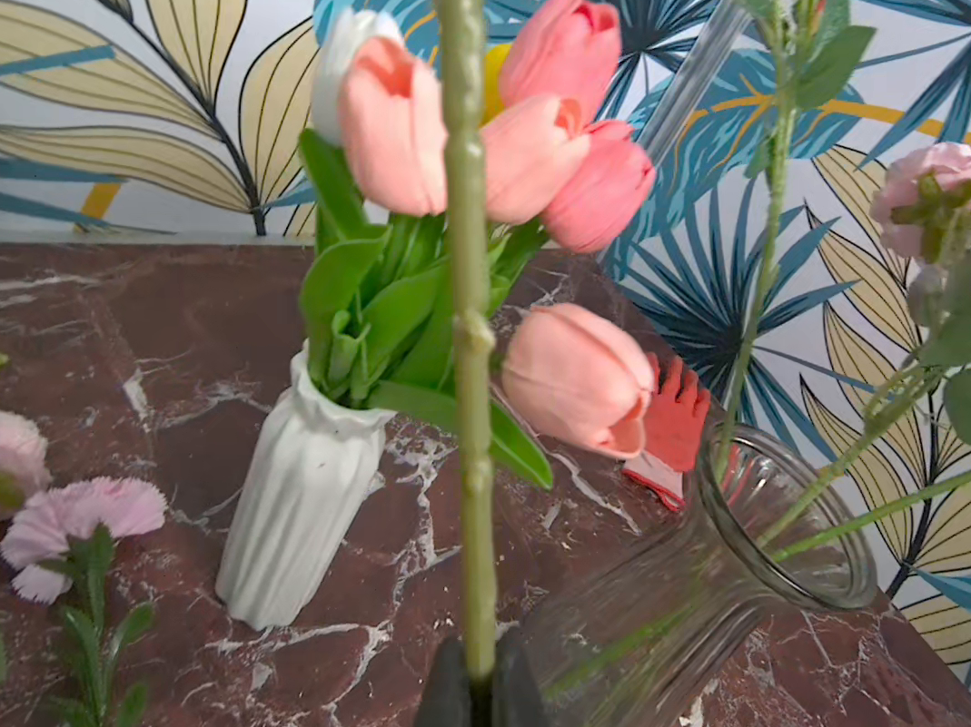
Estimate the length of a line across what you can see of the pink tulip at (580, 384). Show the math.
Real size ≈ 3.3 cm
Endpoints: (561, 438), (604, 320)
Size in pixels = sqrt((604 - 561)^2 + (438 - 320)^2) = 126 px
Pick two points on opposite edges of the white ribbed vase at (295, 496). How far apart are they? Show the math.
Real size ≈ 5.6 cm
Endpoints: (247, 475), (351, 520)
Size in pixels = sqrt((351 - 247)^2 + (520 - 475)^2) = 113 px
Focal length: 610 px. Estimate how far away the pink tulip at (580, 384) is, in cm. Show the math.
Depth = focal length * real size / size in pixels = 610 * 3.3 / 126 = 16.0 cm
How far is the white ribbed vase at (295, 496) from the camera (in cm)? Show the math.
Depth = focal length * real size / size in pixels = 610 * 5.6 / 113 = 30.2 cm
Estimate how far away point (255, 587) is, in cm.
33.8
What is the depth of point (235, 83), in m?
0.538
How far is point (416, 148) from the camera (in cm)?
16.5
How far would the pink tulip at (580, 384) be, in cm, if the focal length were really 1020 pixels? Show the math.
Depth = focal length * real size / size in pixels = 1020 * 3.3 / 126 = 26.7 cm
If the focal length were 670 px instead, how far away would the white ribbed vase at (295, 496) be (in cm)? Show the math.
Depth = focal length * real size / size in pixels = 670 * 5.6 / 113 = 33.2 cm
